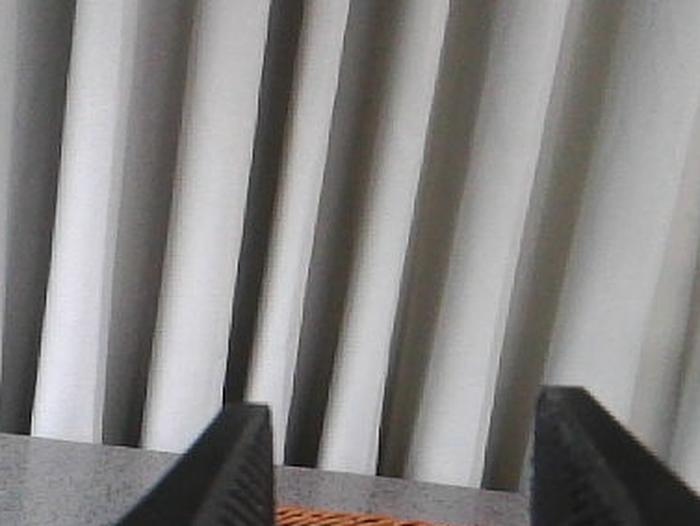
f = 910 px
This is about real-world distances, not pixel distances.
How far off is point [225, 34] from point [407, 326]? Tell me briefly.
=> Straight line: 11.1 inches.
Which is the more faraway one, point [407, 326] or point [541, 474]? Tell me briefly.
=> Point [407, 326] lies farther out.
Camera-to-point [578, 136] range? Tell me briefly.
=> 29.5 inches from the camera.
